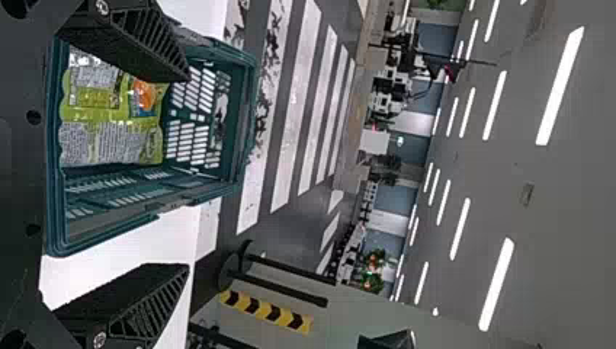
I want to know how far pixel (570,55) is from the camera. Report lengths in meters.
3.345

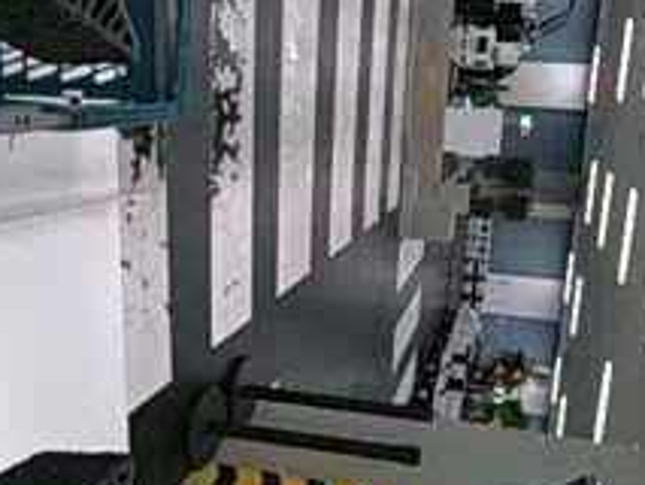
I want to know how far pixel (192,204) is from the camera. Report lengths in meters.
2.457

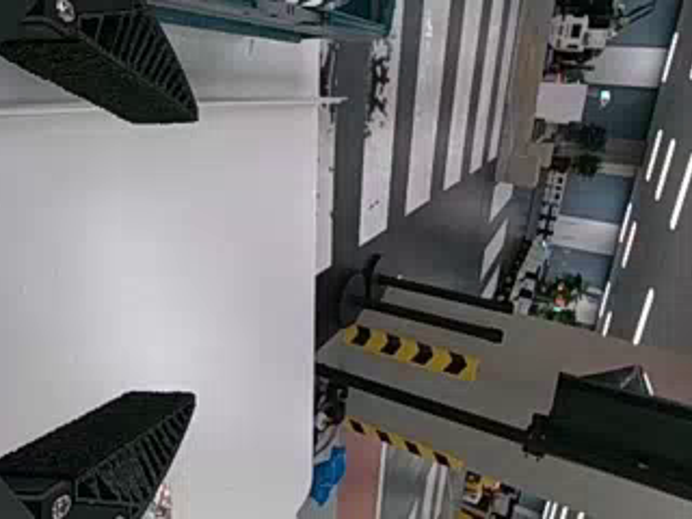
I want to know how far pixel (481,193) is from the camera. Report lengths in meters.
5.736

